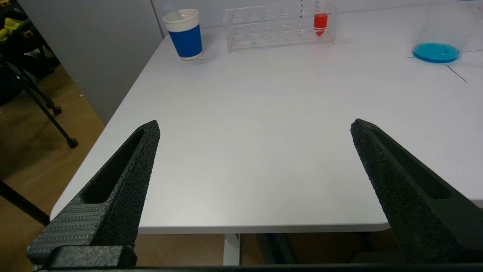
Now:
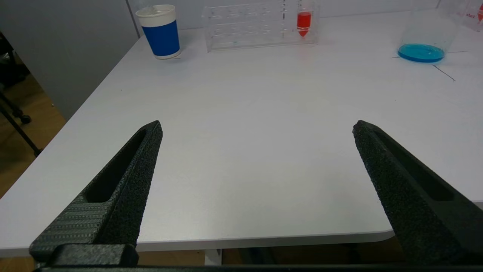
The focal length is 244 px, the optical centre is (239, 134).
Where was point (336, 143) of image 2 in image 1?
[346, 143]
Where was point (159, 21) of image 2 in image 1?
[184, 27]
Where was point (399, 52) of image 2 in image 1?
[414, 52]
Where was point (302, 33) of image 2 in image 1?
[318, 33]
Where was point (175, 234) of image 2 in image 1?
[207, 219]
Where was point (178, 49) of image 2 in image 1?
[201, 50]
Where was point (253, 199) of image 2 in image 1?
[271, 192]
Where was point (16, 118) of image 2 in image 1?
[49, 108]
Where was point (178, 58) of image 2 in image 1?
[201, 59]
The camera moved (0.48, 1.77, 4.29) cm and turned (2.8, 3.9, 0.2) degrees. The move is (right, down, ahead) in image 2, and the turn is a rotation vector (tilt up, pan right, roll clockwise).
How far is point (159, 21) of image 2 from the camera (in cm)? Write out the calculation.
In image 1: (184, 27)
Lens distortion: small
Without the rotation = (184, 27) rotated by (-2.8, -3.9, -0.2) degrees = (167, 39)
Shift in y = 39 - 21 = 18 px
Pixels from centre = 39 - 134 = -95 px
Depth = (focal length × move down - pixels from centre × move ahead) / shift = (244 × 1.77 - (-95) × 4.29) / 18 = (431.88 - (-407.55)) / 18 = 839.43 / 18 = 46.6 cm
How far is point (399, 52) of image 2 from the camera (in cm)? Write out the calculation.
In image 1: (414, 52)
Lens distortion: small
Without the rotation = (414, 52) rotated by (-2.8, -3.9, -0.2) degrees = (387, 68)
Shift in y = 68 - 52 = 16 px
Pixels from centre = 68 - 134 = -66 px
Depth = (focal length × move down - pixels from centre × move ahead) / shift = (244 × 1.77 - (-66) × 4.29) / 16 = (431.88 - (-283.14)) / 16 = 715.02 / 16 = 44.7 cm
